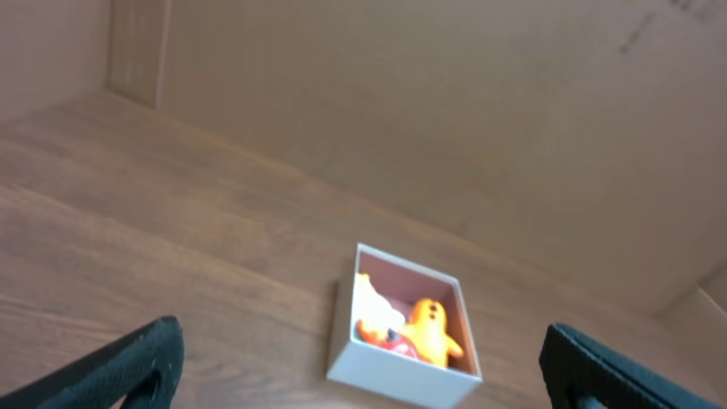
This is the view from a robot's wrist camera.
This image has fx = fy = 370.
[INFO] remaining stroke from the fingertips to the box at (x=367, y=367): 26.5cm
